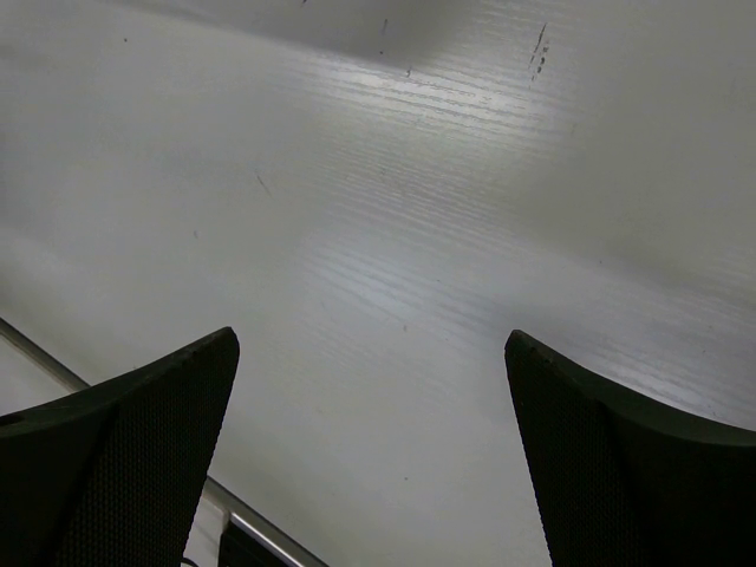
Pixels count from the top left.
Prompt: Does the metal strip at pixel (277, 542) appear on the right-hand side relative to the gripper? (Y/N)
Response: N

